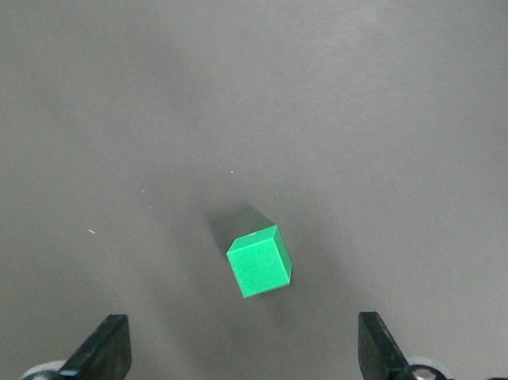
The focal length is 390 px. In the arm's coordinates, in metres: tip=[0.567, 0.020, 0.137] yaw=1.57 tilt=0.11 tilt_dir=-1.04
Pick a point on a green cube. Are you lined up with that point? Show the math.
Green cube: pixel (259, 257)
Where the gripper would land: (268, 260)
Offset right in the image ≈ -0.007 m
Offset up in the image ≈ 0.001 m
Image right, in the arm's axes = (cos(yaw), sin(yaw)) = (cos(1.57), sin(1.57)) = (0.001, 1.000)
Image up, in the arm's axes = (-sin(yaw), cos(yaw)) = (-1.000, 0.001)
Move = offset right · image right + offset up · image up = -0.007 · (0.001, 1.000) + 0.001 · (-1.000, 0.001) = (-0.001, -0.007) m
Target = tip + move = (0.567, 0.020) + (-0.001, -0.007) = (0.566, 0.013) m
Length of the move = √((-0.001)² + (-0.007)²) = 0.007 m
Lined up (within 0.02 m)? 0.007 < 0.02, so yes
